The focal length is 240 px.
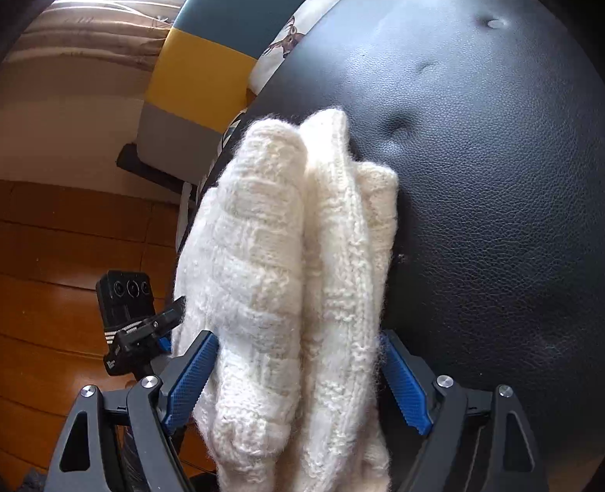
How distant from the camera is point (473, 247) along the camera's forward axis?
0.282 feet

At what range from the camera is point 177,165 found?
44.52 inches

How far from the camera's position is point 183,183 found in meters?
1.281

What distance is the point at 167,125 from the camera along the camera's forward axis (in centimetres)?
91.7

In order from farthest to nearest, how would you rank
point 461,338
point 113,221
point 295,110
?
point 113,221 > point 295,110 > point 461,338

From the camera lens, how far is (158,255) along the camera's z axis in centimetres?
139.0

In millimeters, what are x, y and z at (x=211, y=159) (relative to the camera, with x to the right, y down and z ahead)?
(-436, -429, 1049)

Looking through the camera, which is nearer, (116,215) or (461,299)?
(461,299)

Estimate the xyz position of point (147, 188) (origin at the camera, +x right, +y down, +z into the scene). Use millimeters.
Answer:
(-1151, -458, 1482)

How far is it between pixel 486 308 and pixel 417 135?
0.322 feet

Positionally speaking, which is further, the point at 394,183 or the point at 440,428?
the point at 394,183

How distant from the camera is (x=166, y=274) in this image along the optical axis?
1.362 meters

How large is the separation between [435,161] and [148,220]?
1.797m

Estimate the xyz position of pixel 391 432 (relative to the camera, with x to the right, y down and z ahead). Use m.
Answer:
(0.049, 0.098, 0.092)

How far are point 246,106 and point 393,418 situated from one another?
1102 millimetres

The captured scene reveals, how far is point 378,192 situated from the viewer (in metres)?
0.115

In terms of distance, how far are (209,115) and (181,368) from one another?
111.8 cm

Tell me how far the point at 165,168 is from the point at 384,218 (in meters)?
1.381

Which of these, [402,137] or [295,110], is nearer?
[402,137]

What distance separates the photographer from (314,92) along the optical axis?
21.5cm

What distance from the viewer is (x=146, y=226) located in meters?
1.423

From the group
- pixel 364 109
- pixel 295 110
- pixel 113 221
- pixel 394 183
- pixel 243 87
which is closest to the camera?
pixel 394 183
